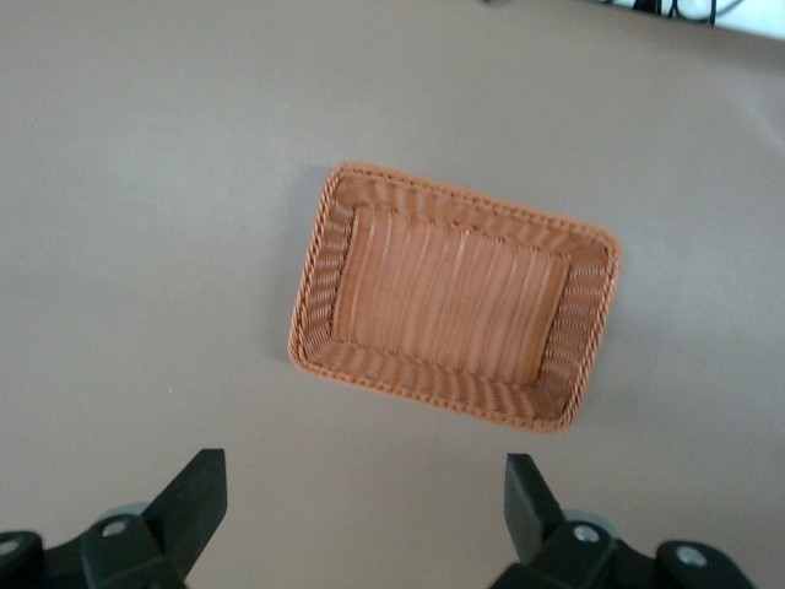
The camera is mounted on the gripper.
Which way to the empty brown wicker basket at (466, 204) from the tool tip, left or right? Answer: Should be right.
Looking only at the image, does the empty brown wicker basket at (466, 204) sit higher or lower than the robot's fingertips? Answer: The empty brown wicker basket at (466, 204) is higher in the image.
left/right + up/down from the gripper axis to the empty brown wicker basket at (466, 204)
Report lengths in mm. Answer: Move 87 millimetres right and 135 millimetres up.
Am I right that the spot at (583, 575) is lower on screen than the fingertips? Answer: Yes.
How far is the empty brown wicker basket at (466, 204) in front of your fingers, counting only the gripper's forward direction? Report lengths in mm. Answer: Around 374 millimetres forward.
